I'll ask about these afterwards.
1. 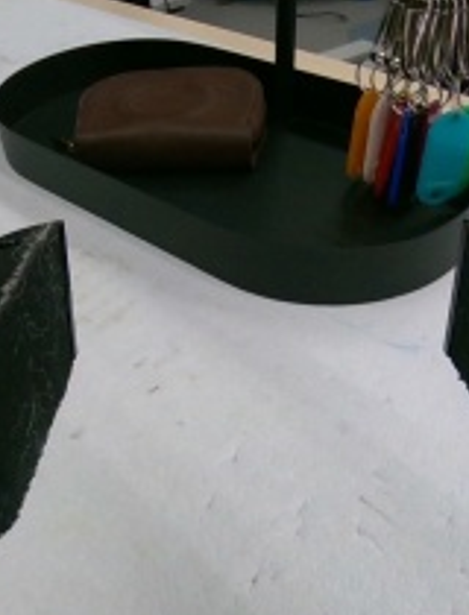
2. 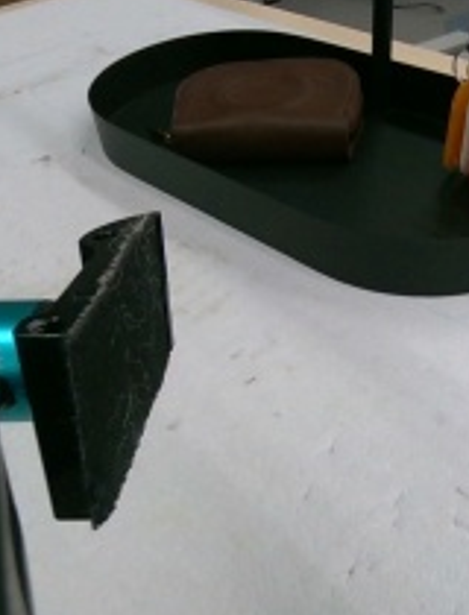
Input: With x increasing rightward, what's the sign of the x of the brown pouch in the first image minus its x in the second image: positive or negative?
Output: negative
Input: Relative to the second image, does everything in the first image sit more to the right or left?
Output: left
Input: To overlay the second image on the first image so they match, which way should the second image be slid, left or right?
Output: left
